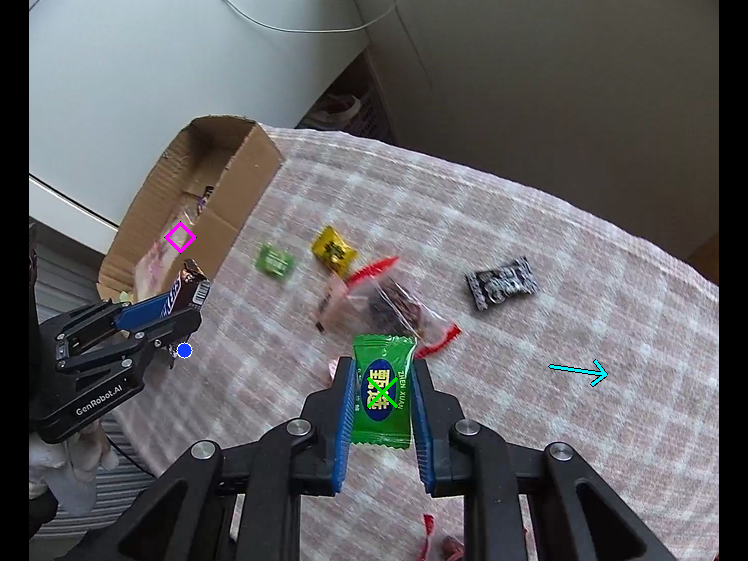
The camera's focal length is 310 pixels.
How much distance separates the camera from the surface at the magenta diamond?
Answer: Around 27.4 centimeters.
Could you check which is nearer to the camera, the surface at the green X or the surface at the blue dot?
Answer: It's the surface at the green X.
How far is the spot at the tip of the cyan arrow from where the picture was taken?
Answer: About 17.5 centimeters from the camera.
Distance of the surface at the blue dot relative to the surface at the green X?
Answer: The distance is about 27.6 centimeters.
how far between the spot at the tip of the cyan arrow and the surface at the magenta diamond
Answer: Looks like 39.6 centimeters.
